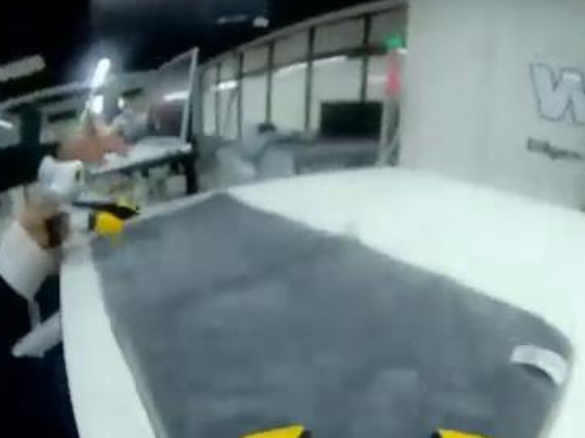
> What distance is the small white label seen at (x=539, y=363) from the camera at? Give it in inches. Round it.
~8 inches
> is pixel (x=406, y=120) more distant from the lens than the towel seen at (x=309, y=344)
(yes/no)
yes
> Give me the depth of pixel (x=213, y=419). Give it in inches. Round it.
~8 inches
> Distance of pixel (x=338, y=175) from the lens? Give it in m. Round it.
~1.11 metres
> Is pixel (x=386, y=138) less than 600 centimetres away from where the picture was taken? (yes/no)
yes
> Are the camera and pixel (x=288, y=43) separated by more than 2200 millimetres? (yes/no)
yes
